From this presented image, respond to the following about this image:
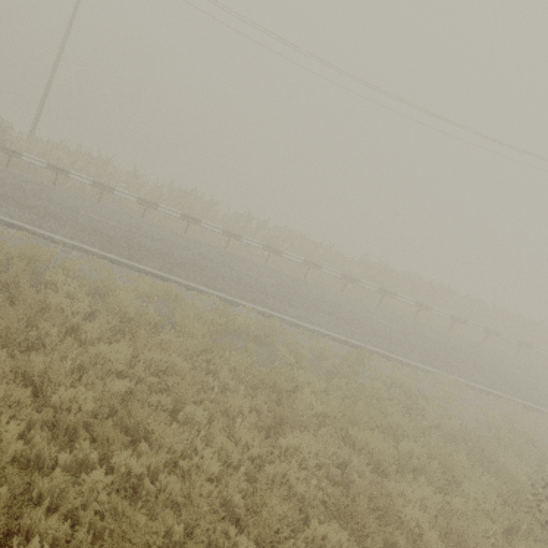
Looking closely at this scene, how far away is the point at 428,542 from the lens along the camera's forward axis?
632 cm

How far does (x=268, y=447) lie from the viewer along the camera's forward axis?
24.1 ft

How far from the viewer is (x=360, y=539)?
6462 millimetres

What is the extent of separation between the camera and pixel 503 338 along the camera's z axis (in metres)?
25.4

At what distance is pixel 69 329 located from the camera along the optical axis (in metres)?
8.30

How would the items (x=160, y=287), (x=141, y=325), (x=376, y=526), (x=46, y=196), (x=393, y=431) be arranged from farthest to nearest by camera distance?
(x=46, y=196) > (x=160, y=287) > (x=393, y=431) > (x=141, y=325) > (x=376, y=526)

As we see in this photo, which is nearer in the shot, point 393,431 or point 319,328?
point 393,431

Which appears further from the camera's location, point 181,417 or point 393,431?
point 393,431

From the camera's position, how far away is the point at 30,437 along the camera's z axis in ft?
17.9

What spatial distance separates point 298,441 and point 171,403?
208cm

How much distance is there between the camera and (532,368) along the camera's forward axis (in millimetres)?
23865

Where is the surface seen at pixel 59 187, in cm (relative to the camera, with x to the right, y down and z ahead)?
(-948, -381, 1944)

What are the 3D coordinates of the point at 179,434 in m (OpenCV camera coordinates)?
(-1.33, 2.19, 6.52)

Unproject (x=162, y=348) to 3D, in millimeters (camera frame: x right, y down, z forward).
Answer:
(-2097, 1361, 8563)

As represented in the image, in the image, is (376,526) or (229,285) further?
(229,285)

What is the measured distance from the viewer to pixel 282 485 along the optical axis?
6.41 meters

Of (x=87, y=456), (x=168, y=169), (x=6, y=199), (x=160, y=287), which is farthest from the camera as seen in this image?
(x=168, y=169)

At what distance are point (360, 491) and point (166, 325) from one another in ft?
17.4

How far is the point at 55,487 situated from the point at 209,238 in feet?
60.6

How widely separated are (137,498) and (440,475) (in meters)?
5.54

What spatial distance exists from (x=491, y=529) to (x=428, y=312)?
18863 mm
